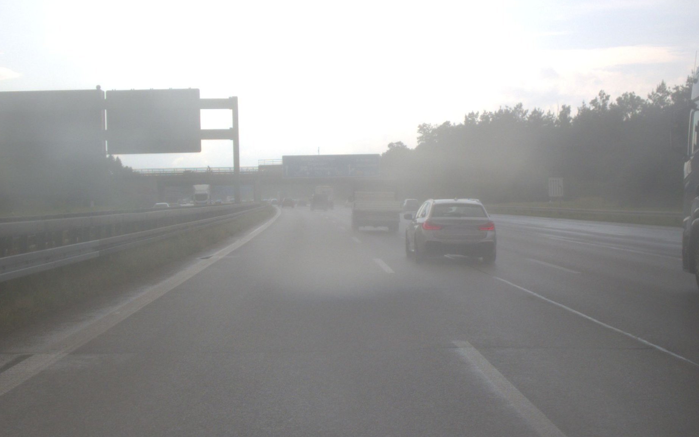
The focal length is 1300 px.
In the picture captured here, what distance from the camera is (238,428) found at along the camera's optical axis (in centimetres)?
842

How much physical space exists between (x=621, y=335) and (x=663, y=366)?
2.35 metres

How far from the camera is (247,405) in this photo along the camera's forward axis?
9.33m

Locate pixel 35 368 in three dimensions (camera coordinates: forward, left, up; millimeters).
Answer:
(11317, 2738, -1299)

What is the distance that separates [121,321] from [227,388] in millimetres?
5655

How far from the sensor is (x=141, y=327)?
15.1 m

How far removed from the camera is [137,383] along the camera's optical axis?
10.5 m

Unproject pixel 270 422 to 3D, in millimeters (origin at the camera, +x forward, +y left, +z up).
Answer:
(8578, 524, -1344)

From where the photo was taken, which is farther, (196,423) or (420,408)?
(420,408)

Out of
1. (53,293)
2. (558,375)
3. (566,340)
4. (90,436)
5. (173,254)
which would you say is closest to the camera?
(90,436)

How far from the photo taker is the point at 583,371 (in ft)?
37.1

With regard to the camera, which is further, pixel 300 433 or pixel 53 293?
pixel 53 293

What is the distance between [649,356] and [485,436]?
14.4 ft

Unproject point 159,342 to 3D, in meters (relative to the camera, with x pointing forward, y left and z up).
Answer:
(13.34, 1.96, -1.26)

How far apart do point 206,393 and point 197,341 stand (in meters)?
3.66

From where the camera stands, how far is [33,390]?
10096 mm

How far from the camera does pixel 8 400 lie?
376 inches

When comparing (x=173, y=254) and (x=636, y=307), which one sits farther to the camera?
(x=173, y=254)

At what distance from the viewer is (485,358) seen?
39.4ft

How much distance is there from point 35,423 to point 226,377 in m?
2.61

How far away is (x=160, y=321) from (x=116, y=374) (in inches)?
164

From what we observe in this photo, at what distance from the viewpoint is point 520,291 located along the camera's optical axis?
2759 cm

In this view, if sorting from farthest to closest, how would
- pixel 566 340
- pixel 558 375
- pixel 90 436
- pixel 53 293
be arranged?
pixel 53 293 → pixel 566 340 → pixel 558 375 → pixel 90 436
